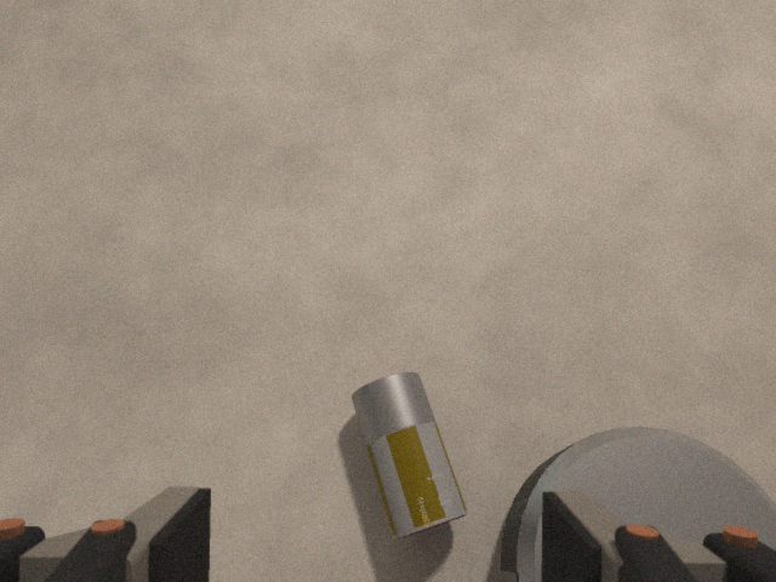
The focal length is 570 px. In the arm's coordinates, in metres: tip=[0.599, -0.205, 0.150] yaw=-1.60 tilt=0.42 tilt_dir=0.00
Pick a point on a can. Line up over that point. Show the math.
Can: at (639, 492)
Going straight down, the gripper lands at: (380, 544)
Error right in the image ≈ 0.079 m
Error up in the image ≈ 0.014 m
Image right, in the arm's axes = (cos(yaw), sin(yaw)) = (cos(-1.60), sin(-1.60)) = (-0.029, -1.000)
Image up, in the arm's axes = (-sin(yaw), cos(yaw)) = (1.000, -0.029)
Move = error right * image right + error up * image up = 0.079 * (-0.029, -1.000) + 0.014 * (1.000, -0.029) = (0.012, -0.079) m
New position = tip + move = (0.599, -0.205) + (0.012, -0.079) = (0.611, -0.284) m
Length of the move = sqrt(0.012^2 + (-0.079)^2) = 0.080 m
Lined up to begin with (within 0.02 m)? 0.080 >= 0.02, so no
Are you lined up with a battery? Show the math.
Battery: at (408, 455)
Going straight down, the gripper lands at: (380, 544)
Error right in the image ≈ 0.009 m
Error up in the image ≈ 0.026 m
Image right, in the arm's axes = (cos(yaw), sin(yaw)) = (cos(-1.60), sin(-1.60)) = (-0.029, -1.000)
Image up, in the arm's axes = (-sin(yaw), cos(yaw)) = (1.000, -0.029)
Move = error right * image right + error up * image up = 0.009 * (-0.029, -1.000) + 0.026 * (1.000, -0.029) = (0.026, -0.010) m
New position = tip + move = (0.599, -0.205) + (0.026, -0.010) = (0.625, -0.215) m
Length of the move = sqrt(0.026^2 + (-0.010)^2) = 0.028 m
Lined up (within 0.02 m)? 0.028 >= 0.02, so no
